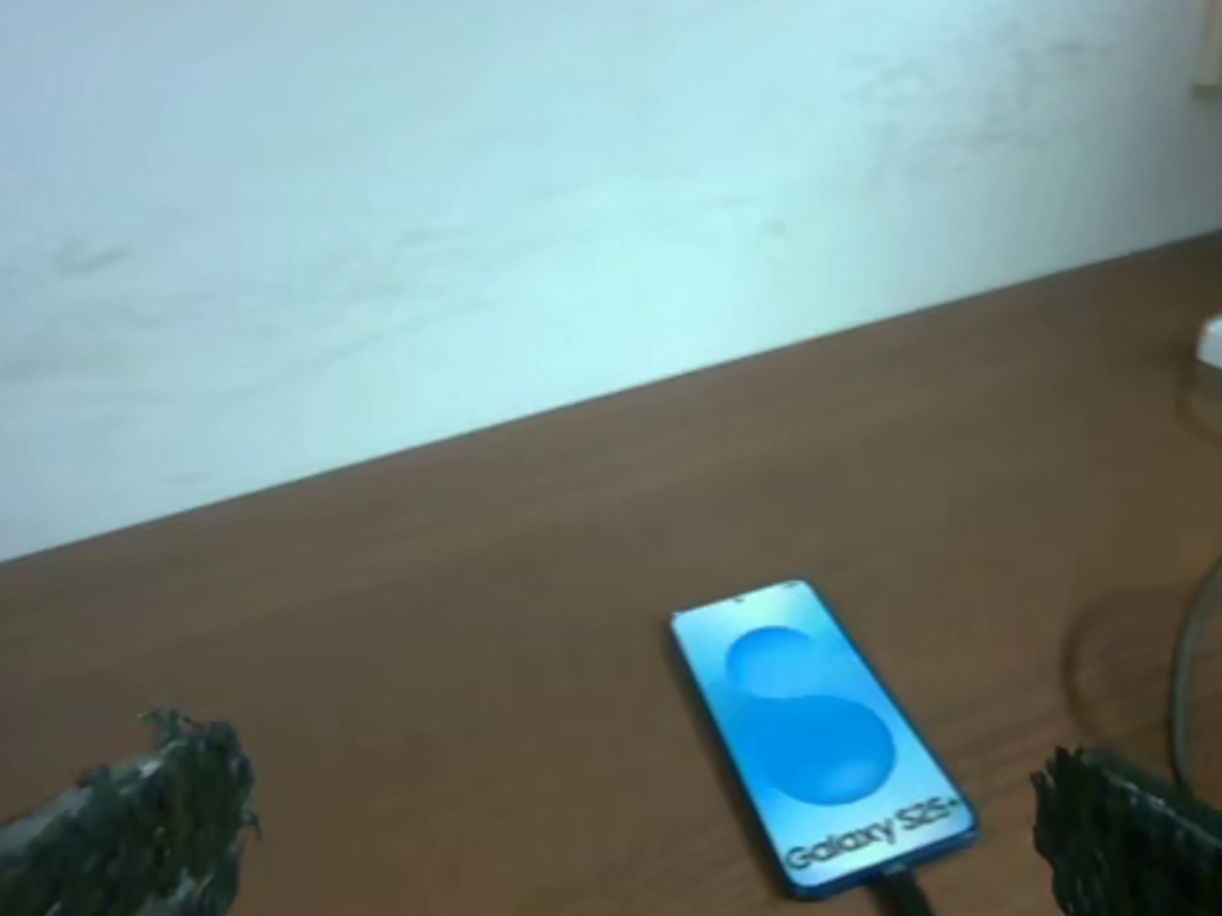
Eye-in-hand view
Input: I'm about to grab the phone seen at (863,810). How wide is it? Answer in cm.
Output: About 7.2 cm
